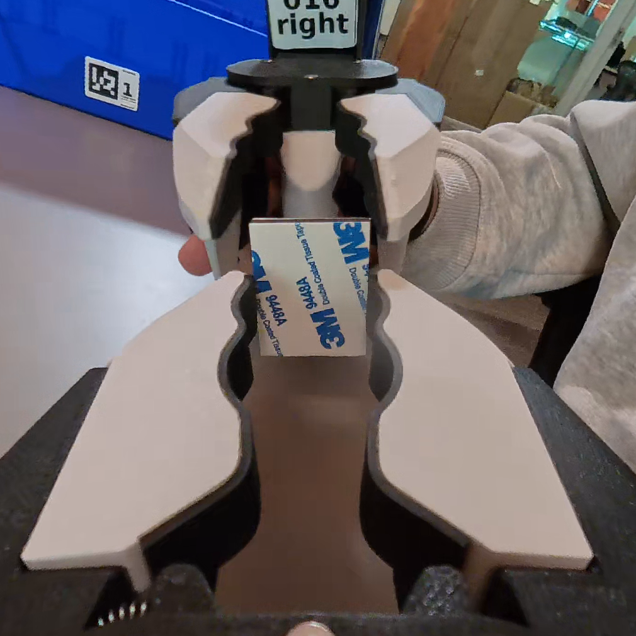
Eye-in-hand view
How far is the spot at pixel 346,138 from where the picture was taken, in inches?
Depth: 6.9 in.
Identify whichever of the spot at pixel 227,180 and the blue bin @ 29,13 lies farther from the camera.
I think the blue bin @ 29,13.
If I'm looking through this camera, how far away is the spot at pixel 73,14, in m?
Close to 0.353 m.
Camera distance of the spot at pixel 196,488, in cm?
7.1 cm from the camera.
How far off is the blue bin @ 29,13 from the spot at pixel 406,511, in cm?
43.2 cm or so.
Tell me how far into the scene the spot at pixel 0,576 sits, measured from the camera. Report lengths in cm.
About 6.1 cm from the camera.
